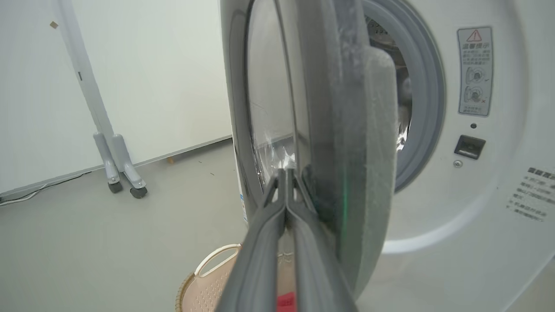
### How far away does pixel <410, 30> sit from the point where this was shot? Reply in plain English.
The image puts pixel <410, 30> at a depth of 215 millimetres.

### Of the two, pixel <448, 63> and pixel <137, 88>, which is closest to the camera? Reply in plain English.
Out of pixel <448, 63> and pixel <137, 88>, closest to the camera is pixel <448, 63>.

### In this image, which is closer: pixel <108, 228> or pixel <482, 15>? Reply in plain English.
The nearer to the camera, of pixel <108, 228> and pixel <482, 15>, is pixel <482, 15>.

### what is distance of pixel <108, 197> to the camera
Reply in plain English.
Relative to the camera, pixel <108, 197> sits at a depth of 978 millimetres.

